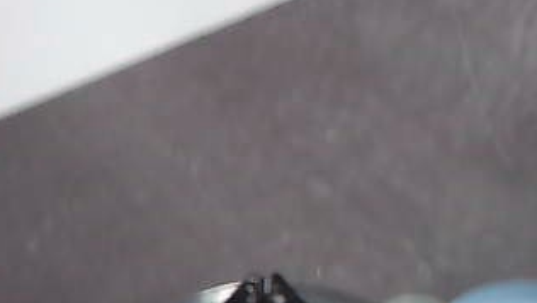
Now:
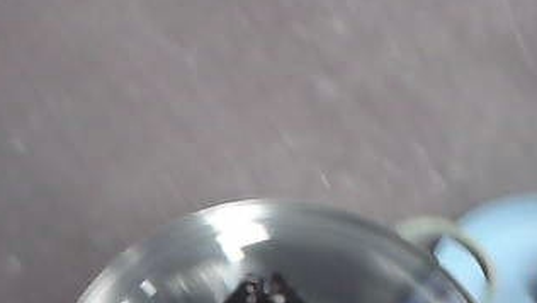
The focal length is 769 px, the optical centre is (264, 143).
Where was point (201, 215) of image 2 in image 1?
[206, 293]
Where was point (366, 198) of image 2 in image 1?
[357, 288]
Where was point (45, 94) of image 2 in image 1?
[58, 200]
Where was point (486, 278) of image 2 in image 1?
out of view
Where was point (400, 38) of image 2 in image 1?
[387, 145]
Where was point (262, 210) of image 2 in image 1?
hidden
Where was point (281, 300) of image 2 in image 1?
on the gripper
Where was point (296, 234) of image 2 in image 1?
out of view
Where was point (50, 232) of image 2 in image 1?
out of view
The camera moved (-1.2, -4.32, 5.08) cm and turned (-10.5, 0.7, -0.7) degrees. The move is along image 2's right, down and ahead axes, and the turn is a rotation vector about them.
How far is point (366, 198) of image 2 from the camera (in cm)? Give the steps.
Match in image 1: (357, 288)
Lens distortion: small
Without the rotation = (357, 288) rotated by (10.5, -0.7, 0.7) degrees = (345, 146)
Disparity in y = 146 - 198 = -52 px
Pixels from centre = 146 - 143 = 3 px
Depth = (focal length * move down - pixels from centre * move ahead) / disparity = (769 * (-4.32) - 3 * 5.08) / (-52) = (-3322.08 - 15.24) / (-52) = -3337.32 / (-52) = 64.2 cm
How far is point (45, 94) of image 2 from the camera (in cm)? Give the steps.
Match in image 1: (58, 200)
Lens distortion: small
Without the rotation = (58, 200) rotated by (10.5, -0.7, 0.7) degrees = (47, 56)
Disparity in y = 56 - 94 = -38 px
Pixels from centre = 56 - 143 = -87 px
Depth = (focal length * move down - pixels from centre * move ahead) / disparity = (769 * (-4.32) - (-87) * 5.08) / (-38) = (-3322.08 - (-441.96)) / (-38) = -2880.12 / (-38) = 75.8 cm
